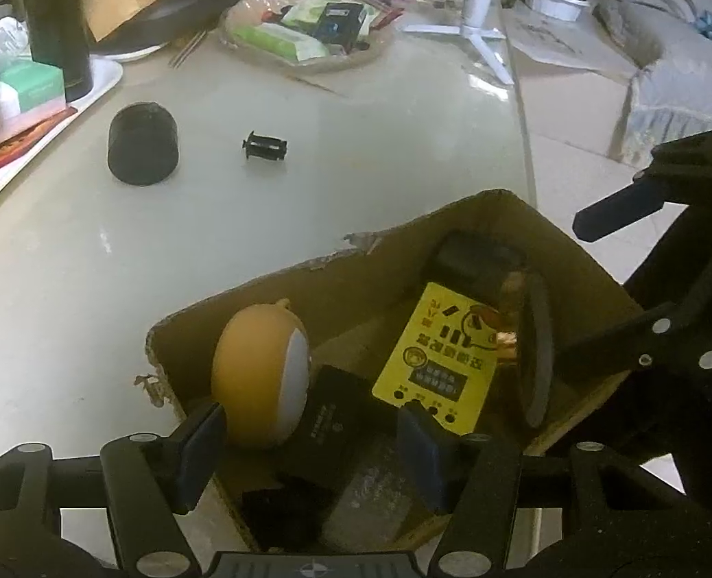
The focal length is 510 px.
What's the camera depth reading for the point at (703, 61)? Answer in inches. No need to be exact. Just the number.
45
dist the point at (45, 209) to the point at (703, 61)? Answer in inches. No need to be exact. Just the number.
65
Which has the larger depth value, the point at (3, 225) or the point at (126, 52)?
point at (126, 52)
